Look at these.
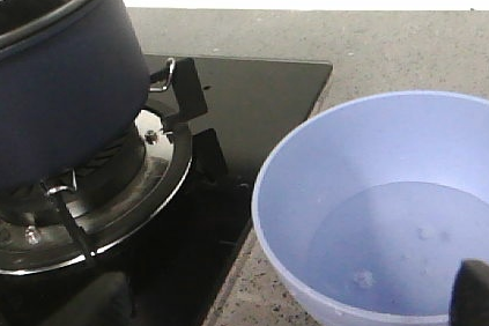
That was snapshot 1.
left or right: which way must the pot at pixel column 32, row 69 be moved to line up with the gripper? right
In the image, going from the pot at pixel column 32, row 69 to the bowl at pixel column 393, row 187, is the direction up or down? down
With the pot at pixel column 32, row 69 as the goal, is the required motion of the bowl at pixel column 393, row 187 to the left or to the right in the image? left
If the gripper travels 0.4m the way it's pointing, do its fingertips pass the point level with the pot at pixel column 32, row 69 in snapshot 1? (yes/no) Yes
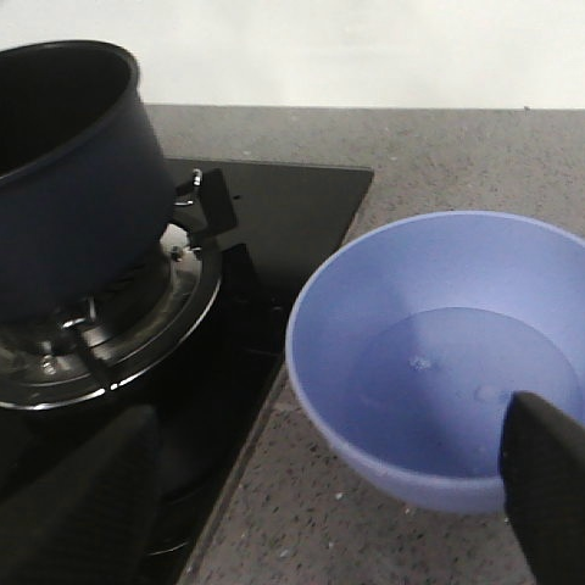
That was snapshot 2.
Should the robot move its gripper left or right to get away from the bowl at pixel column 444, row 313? left
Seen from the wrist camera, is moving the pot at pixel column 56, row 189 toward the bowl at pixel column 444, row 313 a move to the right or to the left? right
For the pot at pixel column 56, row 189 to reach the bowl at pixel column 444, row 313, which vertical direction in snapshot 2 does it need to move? down
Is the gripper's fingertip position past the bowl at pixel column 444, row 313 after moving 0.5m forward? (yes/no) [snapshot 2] Yes
